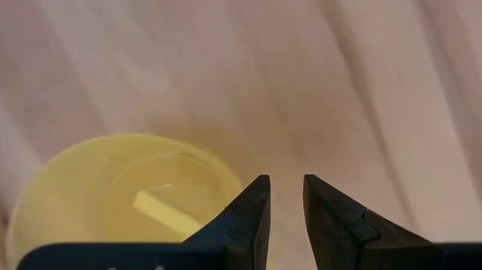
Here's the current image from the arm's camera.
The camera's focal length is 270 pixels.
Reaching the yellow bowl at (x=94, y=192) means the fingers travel 0.11 meters to the left, 0.02 meters down and 0.04 meters forward.
